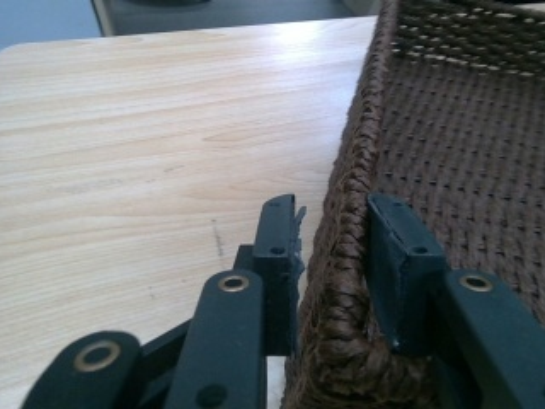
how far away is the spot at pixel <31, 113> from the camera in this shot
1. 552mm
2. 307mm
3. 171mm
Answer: 2
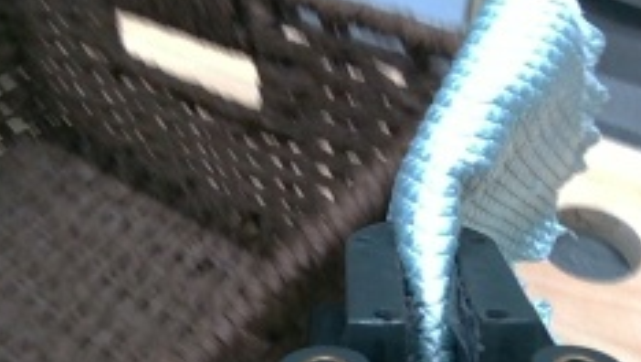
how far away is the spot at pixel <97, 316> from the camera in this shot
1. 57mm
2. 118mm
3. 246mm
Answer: 3
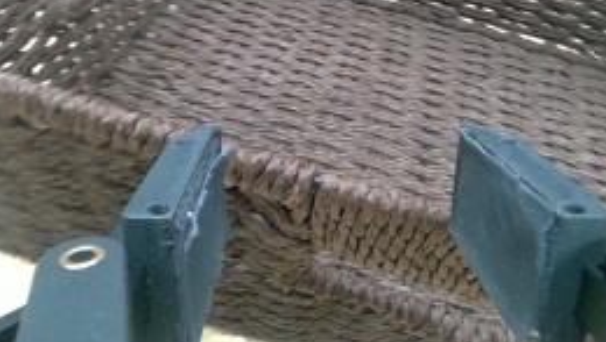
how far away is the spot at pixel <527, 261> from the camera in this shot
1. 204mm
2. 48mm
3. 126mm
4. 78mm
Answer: 4
